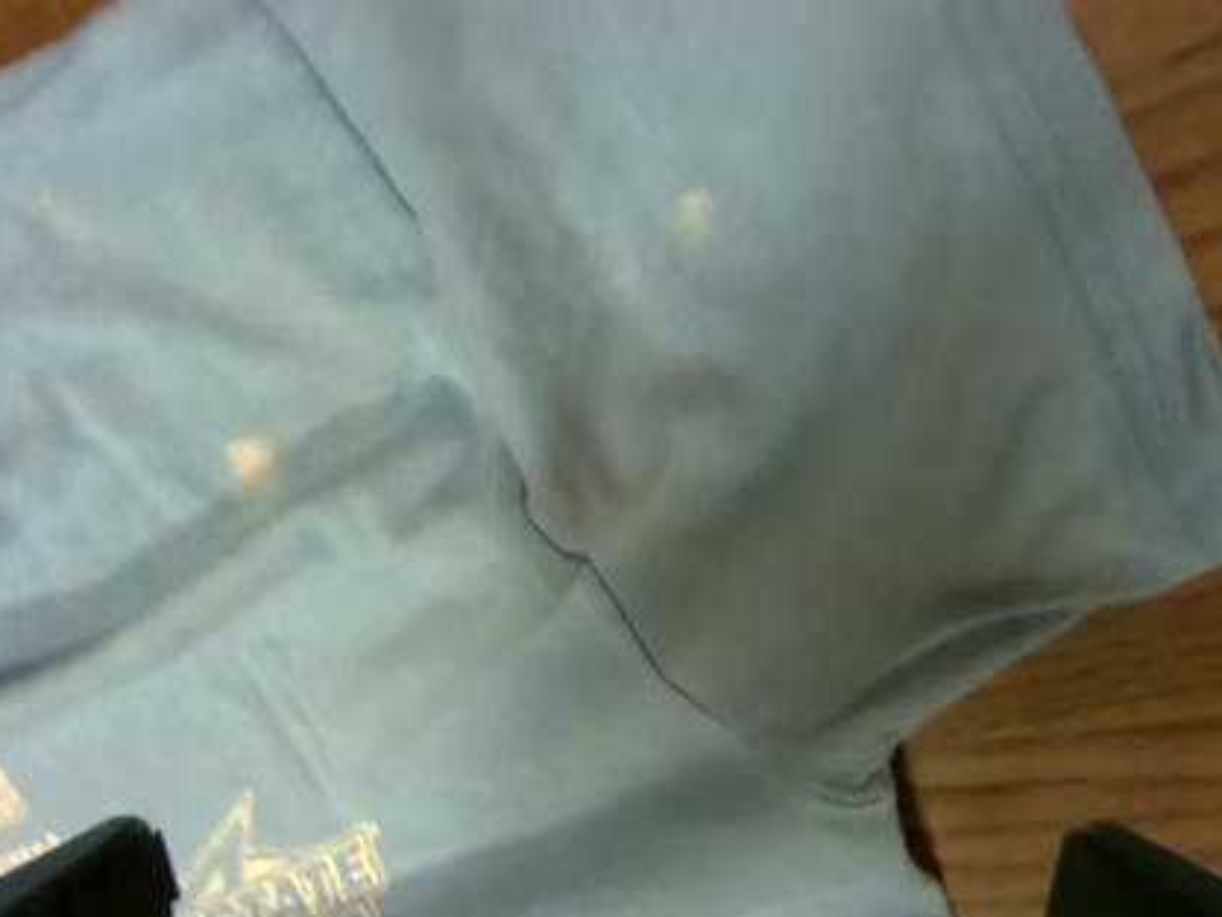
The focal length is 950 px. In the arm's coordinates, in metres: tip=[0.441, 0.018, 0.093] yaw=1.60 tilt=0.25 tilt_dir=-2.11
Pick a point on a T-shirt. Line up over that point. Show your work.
T-shirt: at (473, 405)
Spot straight below the gripper: (719, 559)
Error right in the picture: about -0.050 m
Error up in the picture: about 0.028 m
Picture right, in the arm's axes = (cos(yaw), sin(yaw)) = (cos(1.60), sin(1.60)) = (-0.029, 1.000)
Picture up, in the arm's axes = (-sin(yaw), cos(yaw)) = (-1.000, -0.029)
Move = error right * picture right + error up * picture up = -0.050 * (-0.029, 1.000) + 0.028 * (-1.000, -0.029) = (-0.027, -0.051) m
Goal = tip + move = (0.441, 0.018) + (-0.027, -0.051) = (0.414, -0.033) m
Length of the move = sqrt((-0.027)^2 + (-0.051)^2) = 0.058 m
Lined up already (within 0.02 m)? 0.058 >= 0.02, so no
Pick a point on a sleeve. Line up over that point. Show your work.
Sleeve: at (836, 338)
Spot straight below the gripper: (719, 559)
Error right in the picture: about 0.019 m
Error up in the picture: about 0.043 m
Picture right, in the arm's axes = (cos(yaw), sin(yaw)) = (cos(1.60), sin(1.60)) = (-0.029, 1.000)
Picture up, in the arm's axes = (-sin(yaw), cos(yaw)) = (-1.000, -0.029)
Move = error right * picture right + error up * picture up = 0.019 * (-0.029, 1.000) + 0.043 * (-1.000, -0.029) = (-0.044, 0.018) m
Goal = tip + move = (0.441, 0.018) + (-0.044, 0.018) = (0.397, 0.036) m
Length of the move = sqrt((-0.044)^2 + 0.018^2) = 0.048 m
Lined up already (within 0.02 m)? 0.048 >= 0.02, so no
